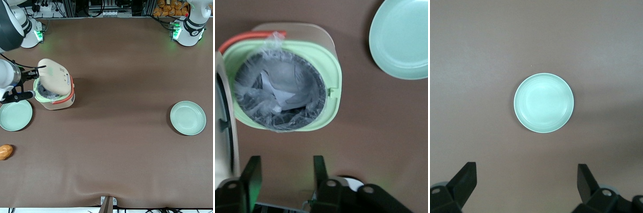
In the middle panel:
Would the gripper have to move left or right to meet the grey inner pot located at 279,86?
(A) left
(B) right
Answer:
A
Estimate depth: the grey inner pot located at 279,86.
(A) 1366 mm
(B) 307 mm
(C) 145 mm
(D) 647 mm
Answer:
B
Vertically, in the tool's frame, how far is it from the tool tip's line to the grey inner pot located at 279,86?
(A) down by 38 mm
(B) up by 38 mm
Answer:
B
